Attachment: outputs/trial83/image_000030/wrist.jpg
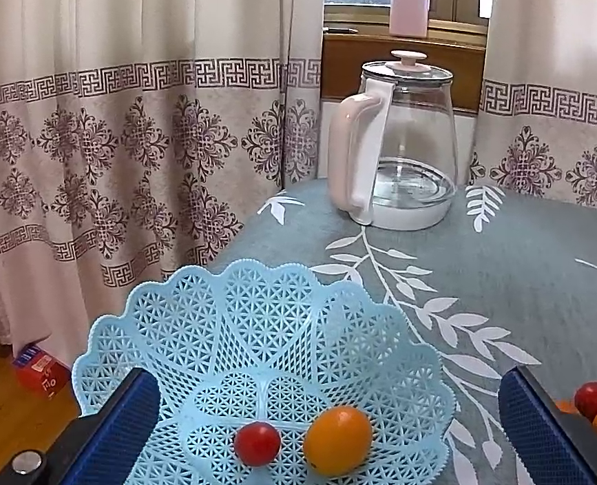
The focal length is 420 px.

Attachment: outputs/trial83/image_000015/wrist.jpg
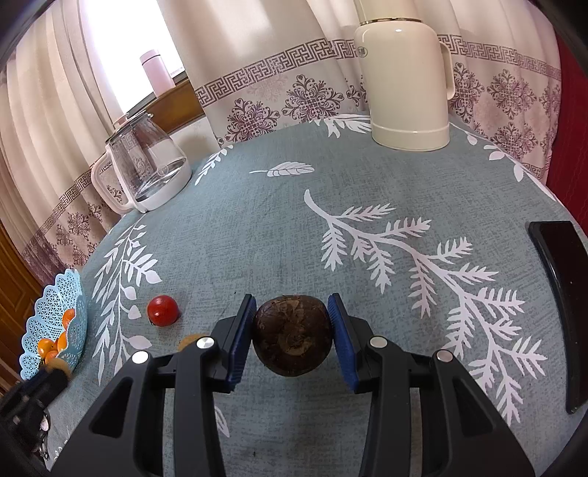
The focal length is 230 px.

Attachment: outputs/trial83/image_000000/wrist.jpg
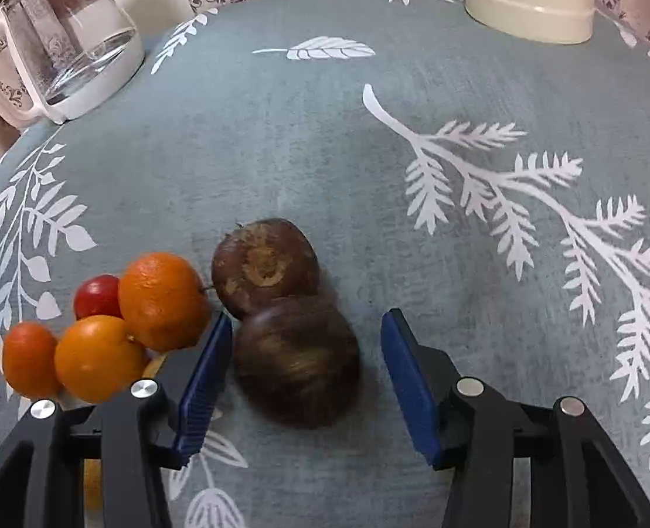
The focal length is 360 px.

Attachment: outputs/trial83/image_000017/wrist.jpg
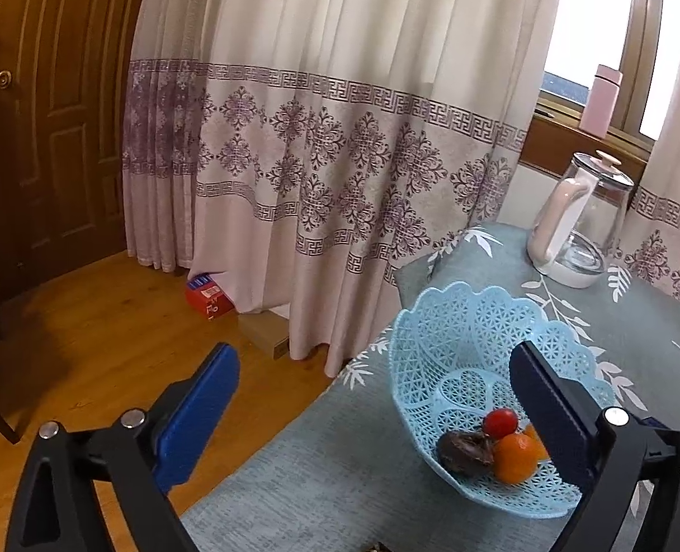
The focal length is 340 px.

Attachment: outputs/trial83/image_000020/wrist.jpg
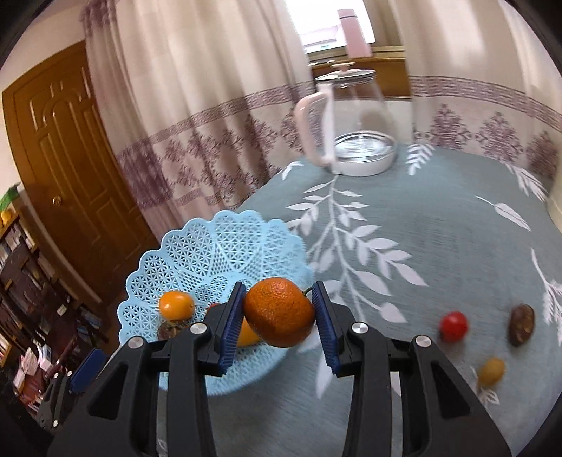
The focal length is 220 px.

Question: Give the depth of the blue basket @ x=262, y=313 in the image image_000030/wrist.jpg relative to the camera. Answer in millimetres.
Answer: 317 mm

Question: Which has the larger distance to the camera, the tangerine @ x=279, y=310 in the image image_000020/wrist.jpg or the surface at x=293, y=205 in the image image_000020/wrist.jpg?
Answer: the surface at x=293, y=205 in the image image_000020/wrist.jpg

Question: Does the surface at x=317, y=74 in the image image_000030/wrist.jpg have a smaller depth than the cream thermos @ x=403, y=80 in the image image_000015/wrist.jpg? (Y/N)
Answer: N

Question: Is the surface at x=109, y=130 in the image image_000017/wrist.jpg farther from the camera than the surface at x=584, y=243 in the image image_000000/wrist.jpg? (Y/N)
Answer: Y

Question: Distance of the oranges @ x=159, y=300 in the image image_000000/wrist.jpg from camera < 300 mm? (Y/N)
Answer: Y

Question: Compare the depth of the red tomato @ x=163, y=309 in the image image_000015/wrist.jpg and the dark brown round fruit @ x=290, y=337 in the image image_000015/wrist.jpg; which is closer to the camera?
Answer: the dark brown round fruit

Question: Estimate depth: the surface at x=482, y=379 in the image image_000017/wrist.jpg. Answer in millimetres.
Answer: 284 mm

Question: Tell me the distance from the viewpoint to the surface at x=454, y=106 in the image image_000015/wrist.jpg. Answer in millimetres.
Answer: 358 mm

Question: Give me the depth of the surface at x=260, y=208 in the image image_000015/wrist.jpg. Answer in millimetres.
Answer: 250 mm

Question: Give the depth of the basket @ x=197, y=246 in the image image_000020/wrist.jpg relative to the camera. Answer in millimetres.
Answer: 276 mm

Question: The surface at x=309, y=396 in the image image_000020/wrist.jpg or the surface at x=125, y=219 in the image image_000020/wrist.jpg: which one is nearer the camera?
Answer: the surface at x=309, y=396 in the image image_000020/wrist.jpg

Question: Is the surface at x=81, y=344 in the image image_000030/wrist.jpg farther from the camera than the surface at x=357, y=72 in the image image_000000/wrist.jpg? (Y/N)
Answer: Y

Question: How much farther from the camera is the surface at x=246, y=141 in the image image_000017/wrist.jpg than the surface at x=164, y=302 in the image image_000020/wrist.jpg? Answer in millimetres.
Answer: 812 mm

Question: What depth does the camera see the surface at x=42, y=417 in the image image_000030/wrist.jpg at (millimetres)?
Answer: 1035 mm

